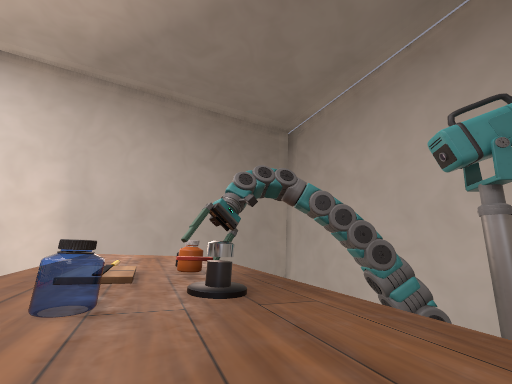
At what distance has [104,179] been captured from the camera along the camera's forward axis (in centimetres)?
293.9

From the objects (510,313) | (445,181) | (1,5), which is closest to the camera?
(510,313)

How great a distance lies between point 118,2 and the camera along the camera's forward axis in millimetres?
2105

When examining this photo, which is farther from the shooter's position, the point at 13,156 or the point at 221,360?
the point at 13,156

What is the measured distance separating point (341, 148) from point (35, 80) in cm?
393.9

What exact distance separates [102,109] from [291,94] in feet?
8.48

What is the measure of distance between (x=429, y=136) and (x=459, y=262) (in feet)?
3.57

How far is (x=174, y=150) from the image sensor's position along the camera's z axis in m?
3.39

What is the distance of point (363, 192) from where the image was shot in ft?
8.65

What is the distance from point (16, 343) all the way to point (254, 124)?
13.442 feet

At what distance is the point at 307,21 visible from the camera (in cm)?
219.1

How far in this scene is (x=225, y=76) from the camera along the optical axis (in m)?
2.97

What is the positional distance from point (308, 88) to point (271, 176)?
2847 millimetres

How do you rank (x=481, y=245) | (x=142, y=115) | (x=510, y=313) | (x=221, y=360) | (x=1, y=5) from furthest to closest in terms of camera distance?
(x=142, y=115)
(x=1, y=5)
(x=481, y=245)
(x=510, y=313)
(x=221, y=360)

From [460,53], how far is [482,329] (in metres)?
2.16

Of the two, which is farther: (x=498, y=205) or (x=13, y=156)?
(x=13, y=156)

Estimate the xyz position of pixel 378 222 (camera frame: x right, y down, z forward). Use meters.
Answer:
(1.289, 0.321, 2.411)

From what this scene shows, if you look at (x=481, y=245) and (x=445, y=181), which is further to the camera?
(x=445, y=181)

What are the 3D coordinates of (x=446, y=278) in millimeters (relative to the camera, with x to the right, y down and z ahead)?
(1503, 682, 1808)

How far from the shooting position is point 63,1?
6.959 ft

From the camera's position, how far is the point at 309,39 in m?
2.38

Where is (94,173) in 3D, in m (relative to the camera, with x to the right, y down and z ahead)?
(-2.046, -0.234, 2.904)

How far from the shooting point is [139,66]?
2872 millimetres
